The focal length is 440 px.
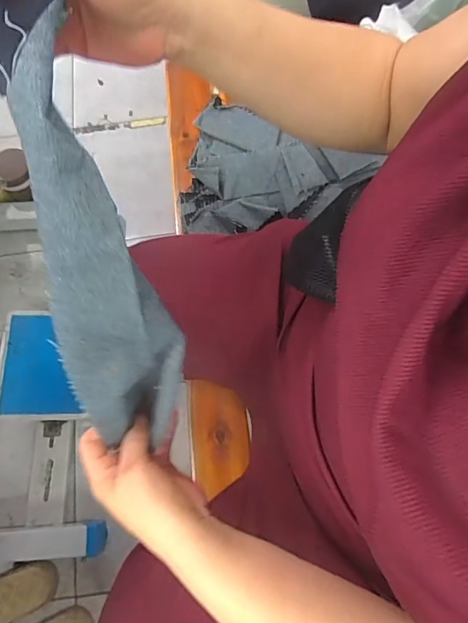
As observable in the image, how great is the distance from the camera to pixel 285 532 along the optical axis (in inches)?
16.49

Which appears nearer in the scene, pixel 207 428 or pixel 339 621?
pixel 339 621

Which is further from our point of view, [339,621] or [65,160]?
[339,621]

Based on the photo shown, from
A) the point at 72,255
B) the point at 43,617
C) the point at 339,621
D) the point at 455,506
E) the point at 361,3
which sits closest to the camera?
the point at 455,506

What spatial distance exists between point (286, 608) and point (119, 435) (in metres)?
0.169

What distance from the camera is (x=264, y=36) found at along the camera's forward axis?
28.3 centimetres

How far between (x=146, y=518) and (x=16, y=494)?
83.8 centimetres

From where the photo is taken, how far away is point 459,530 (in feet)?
0.578

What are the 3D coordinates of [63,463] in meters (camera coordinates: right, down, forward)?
(-0.380, 0.325, 0.986)

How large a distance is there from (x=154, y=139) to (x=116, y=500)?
1.166m

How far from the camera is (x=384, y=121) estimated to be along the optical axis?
1.114ft

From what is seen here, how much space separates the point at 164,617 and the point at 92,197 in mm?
453

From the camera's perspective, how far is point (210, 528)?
0.342 m

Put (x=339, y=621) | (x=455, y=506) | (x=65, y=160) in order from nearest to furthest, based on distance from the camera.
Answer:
(x=455, y=506) < (x=65, y=160) < (x=339, y=621)

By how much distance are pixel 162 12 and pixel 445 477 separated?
0.926ft

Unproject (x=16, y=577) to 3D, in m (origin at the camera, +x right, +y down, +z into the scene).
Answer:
(-0.447, 0.531, 0.932)

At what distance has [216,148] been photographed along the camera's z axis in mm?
619

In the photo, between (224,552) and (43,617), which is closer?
(224,552)

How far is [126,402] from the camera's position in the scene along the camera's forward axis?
0.345 m

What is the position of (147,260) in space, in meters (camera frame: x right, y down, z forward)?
(-0.113, -0.070, 0.553)

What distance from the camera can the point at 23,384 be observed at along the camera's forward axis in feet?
3.201

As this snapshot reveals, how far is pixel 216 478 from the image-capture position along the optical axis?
55.8cm

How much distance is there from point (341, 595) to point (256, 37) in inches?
15.59
